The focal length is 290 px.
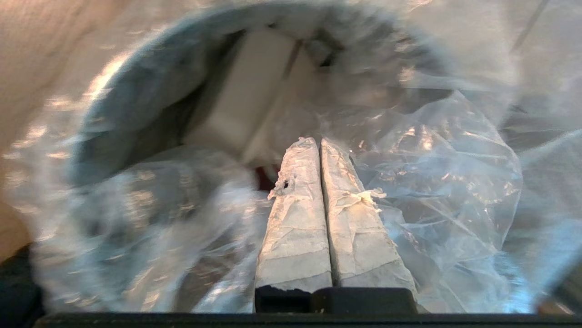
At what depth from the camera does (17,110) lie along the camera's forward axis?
14.39 inches

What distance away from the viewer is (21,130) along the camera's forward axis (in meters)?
0.38

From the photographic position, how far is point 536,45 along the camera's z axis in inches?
16.83

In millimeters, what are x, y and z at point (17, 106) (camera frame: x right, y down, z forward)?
(-343, -75, 364)

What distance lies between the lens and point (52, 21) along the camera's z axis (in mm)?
337

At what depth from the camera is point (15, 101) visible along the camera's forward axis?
0.36 metres

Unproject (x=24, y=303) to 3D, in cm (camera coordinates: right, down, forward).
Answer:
(-32.3, 16.5, 35.3)

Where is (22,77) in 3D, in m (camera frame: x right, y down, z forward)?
(-0.327, -0.108, 0.353)

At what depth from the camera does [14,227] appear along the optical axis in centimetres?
41.2

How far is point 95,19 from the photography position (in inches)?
13.46

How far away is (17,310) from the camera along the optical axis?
0.35 meters

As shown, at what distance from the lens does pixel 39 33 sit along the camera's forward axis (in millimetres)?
339
